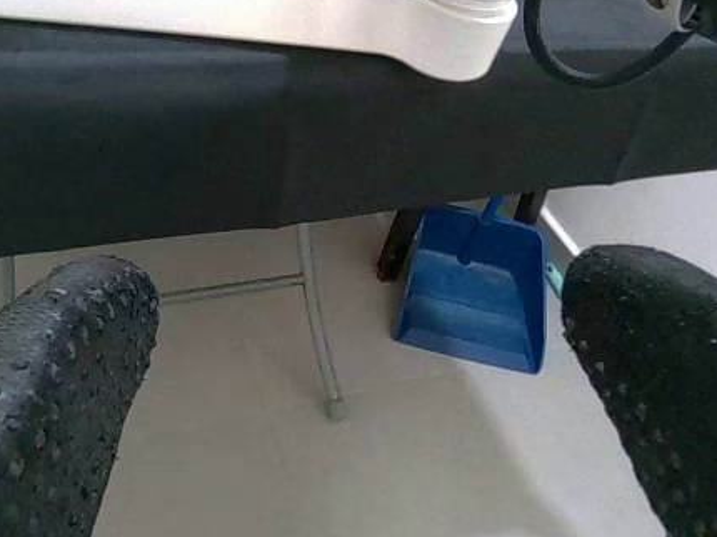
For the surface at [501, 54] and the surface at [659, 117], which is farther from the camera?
surface at [659, 117]
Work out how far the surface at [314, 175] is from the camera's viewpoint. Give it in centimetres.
37.1
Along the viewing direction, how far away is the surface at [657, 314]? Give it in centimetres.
8.7
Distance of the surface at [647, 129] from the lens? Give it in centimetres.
47.9
